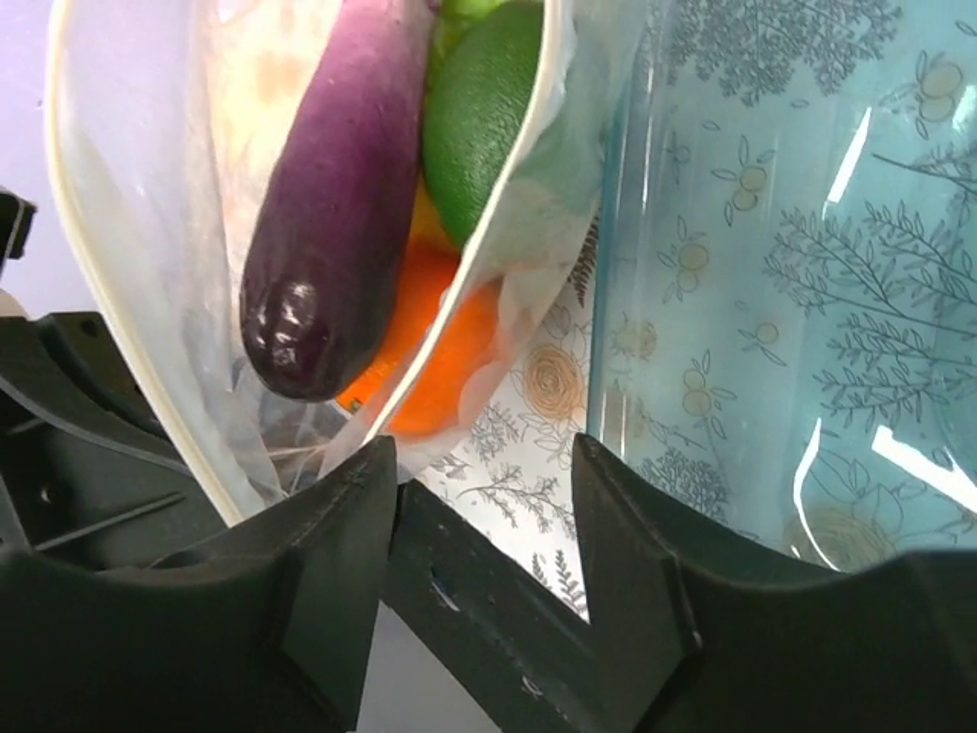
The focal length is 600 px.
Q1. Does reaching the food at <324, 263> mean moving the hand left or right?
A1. left

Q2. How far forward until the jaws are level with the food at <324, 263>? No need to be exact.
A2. 2 in

